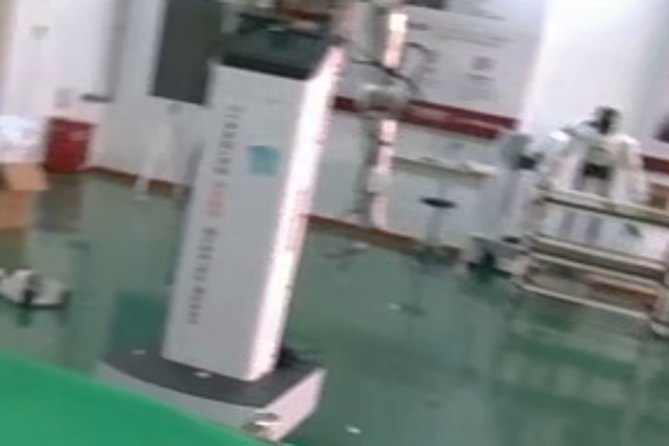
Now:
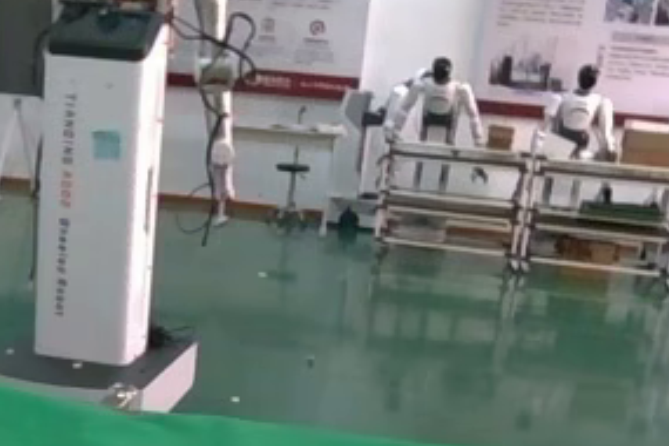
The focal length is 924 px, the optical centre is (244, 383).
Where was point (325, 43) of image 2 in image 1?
[487, 80]
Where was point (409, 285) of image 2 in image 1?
[543, 336]
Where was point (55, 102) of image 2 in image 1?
[218, 112]
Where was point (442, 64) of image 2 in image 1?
[607, 114]
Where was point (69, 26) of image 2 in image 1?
[241, 39]
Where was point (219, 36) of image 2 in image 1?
[389, 63]
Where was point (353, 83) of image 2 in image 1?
[511, 124]
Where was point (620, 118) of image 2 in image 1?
out of view
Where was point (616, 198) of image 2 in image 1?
out of view
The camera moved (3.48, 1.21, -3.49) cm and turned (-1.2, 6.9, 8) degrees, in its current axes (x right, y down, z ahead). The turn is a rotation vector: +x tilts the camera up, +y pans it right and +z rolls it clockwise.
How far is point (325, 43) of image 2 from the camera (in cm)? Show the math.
Same point in image 1: (487, 80)
Lens distortion: small
Without the rotation = (487, 80) rotated by (1.2, -6.9, -8) degrees = (328, 42)
Shift in x = 328 - 325 = 3 px, too small to triangulate
Depth by eye ≈ 665.3 cm
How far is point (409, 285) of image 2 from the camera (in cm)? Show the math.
Same point in image 1: (543, 336)
Lens distortion: small
Without the rotation = (543, 336) rotated by (1.2, -6.9, -8) degrees = (414, 286)
Shift in x = 414 - 409 = 5 px, too small to triangulate
Depth by eye ≈ 554.5 cm
